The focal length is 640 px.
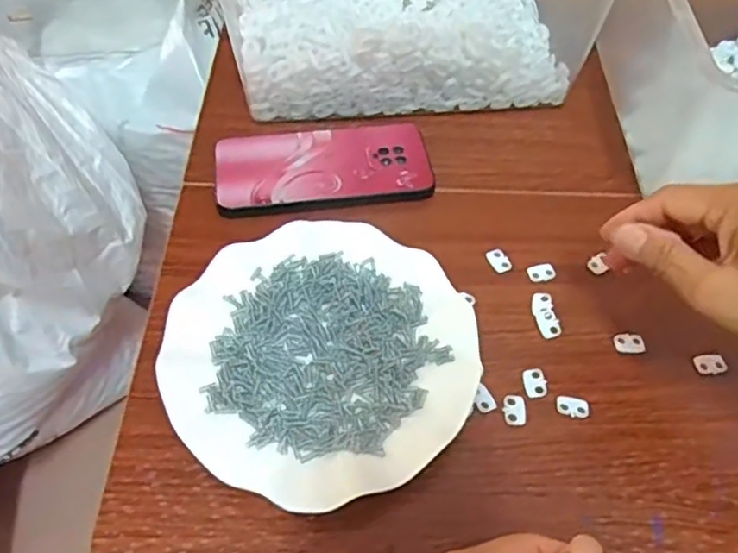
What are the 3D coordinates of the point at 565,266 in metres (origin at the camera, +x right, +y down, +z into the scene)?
(0.138, -0.007, 0.447)

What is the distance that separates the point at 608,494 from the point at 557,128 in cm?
31.0

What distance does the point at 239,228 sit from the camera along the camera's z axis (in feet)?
1.497

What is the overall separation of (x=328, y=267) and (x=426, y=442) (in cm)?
13.5

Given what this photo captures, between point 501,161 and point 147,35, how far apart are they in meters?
0.612

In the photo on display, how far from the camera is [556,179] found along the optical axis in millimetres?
506

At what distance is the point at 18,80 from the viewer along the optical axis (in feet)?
2.274

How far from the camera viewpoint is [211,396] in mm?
369

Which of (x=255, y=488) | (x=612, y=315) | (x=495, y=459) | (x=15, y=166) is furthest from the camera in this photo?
(x=15, y=166)

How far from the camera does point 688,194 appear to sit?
329 mm

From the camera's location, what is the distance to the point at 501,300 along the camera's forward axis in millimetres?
434

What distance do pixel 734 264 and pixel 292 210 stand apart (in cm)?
28.4

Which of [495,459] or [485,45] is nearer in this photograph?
[495,459]

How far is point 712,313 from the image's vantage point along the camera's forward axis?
1.011ft

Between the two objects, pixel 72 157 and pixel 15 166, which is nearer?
pixel 15 166

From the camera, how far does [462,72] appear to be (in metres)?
0.514

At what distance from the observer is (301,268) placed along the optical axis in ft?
1.400

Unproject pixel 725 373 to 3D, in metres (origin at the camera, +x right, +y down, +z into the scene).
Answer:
(0.225, 0.061, 0.403)

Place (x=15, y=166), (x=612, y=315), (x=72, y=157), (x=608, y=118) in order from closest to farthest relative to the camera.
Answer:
1. (x=612, y=315)
2. (x=608, y=118)
3. (x=15, y=166)
4. (x=72, y=157)

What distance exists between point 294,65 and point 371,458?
12.14 inches

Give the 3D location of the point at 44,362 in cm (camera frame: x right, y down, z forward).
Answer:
(-35.8, 9.5, 70.4)

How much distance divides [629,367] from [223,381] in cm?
25.3

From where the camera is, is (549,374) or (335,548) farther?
(549,374)
